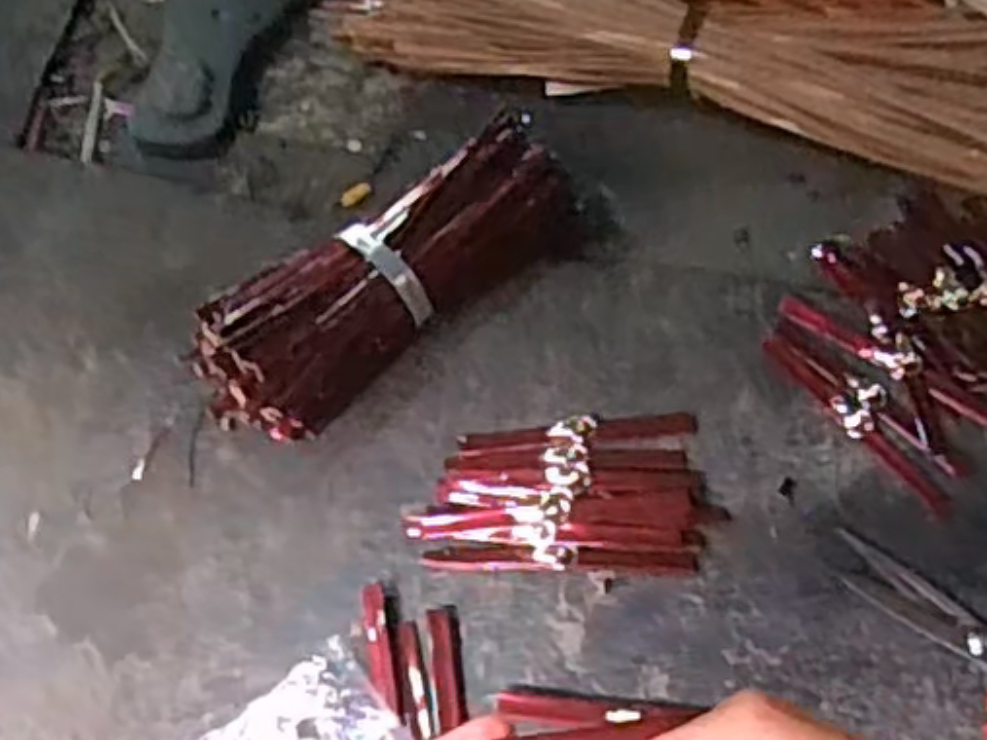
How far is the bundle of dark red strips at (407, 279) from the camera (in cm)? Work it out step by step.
Edge pixels: (209, 403), (566, 177)
Actual span ≈ 26.5 cm
Span in pixels = sqrt((566 - 209)^2 + (403 - 177)^2) = 423 px
Focal length ≈ 1140 px
Depth = focal length * actual span / span in pixels = 1140 * 26.5 / 423 = 71.4 cm
